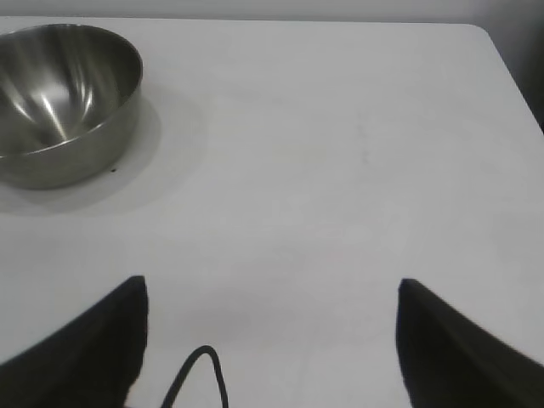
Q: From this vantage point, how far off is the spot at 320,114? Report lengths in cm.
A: 53.1 cm.
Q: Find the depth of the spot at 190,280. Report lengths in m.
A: 0.381 m.
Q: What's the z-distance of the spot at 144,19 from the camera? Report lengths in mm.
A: 678 mm.
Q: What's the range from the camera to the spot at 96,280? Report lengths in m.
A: 0.381 m.
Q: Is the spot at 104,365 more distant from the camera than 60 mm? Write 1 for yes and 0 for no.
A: 1
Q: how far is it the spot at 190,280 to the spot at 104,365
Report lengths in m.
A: 0.294 m.
